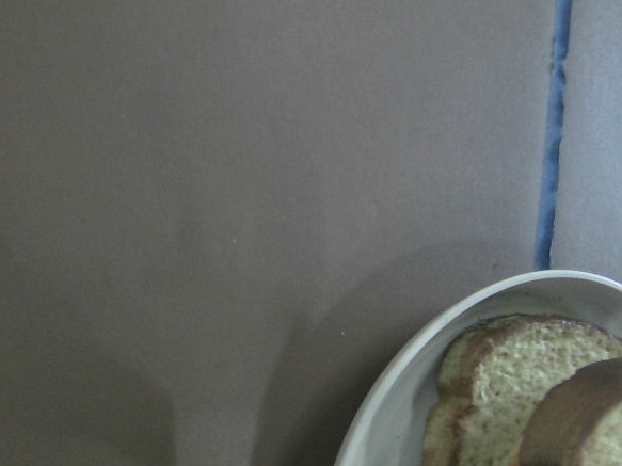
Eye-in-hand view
[INFO] the point at (82, 321) vs the point at (336, 102) nearer: the point at (82, 321)
[INFO] camera range to the point at (41, 33): 6 in
[INFO] camera-to-point at (143, 353) distance: 7 in
